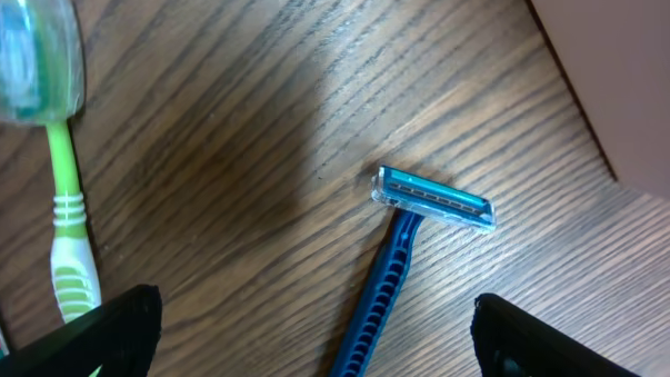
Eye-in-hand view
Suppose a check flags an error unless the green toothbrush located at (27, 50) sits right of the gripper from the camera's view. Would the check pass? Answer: No
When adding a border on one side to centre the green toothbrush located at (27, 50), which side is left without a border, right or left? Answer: Right
